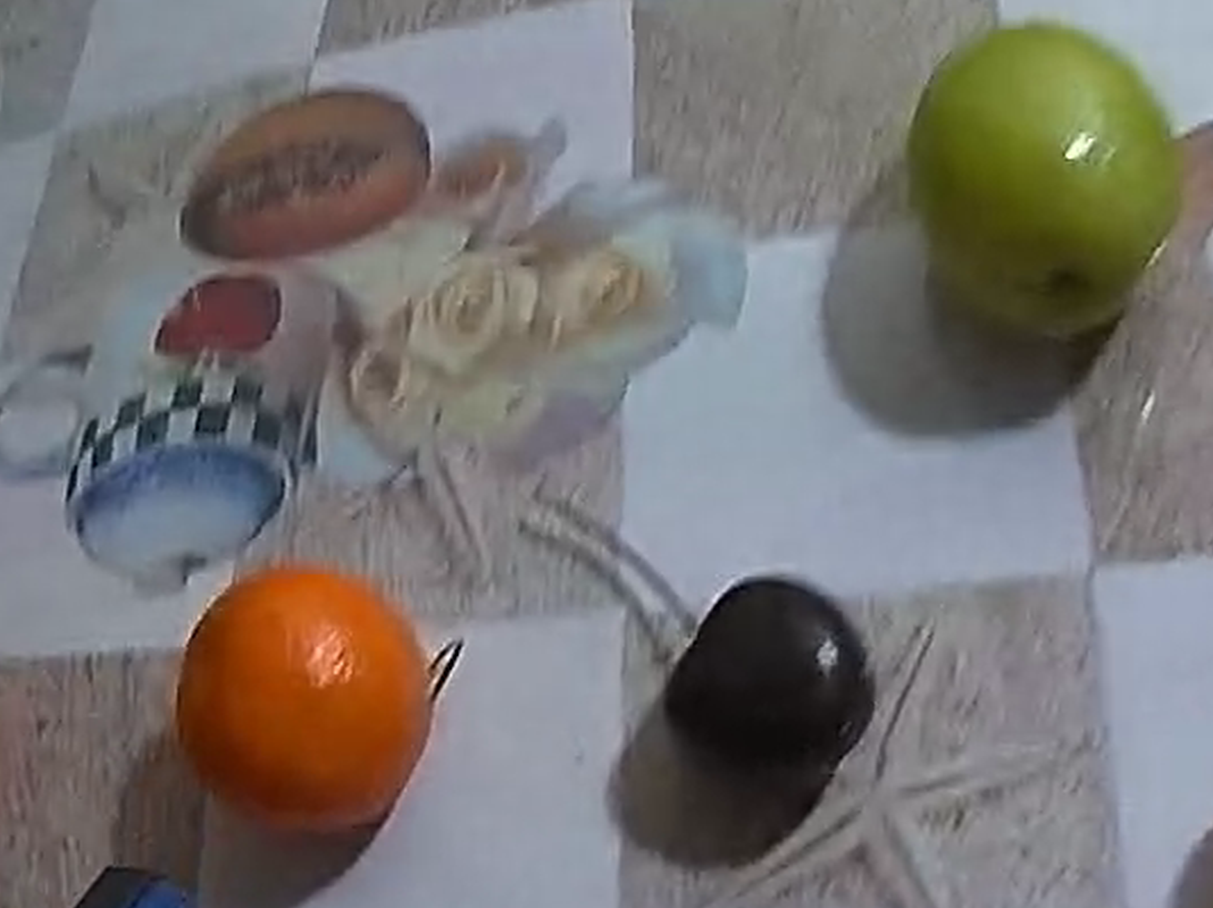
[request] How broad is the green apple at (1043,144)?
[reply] About 39 mm
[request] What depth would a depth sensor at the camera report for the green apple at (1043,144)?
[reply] About 178 mm
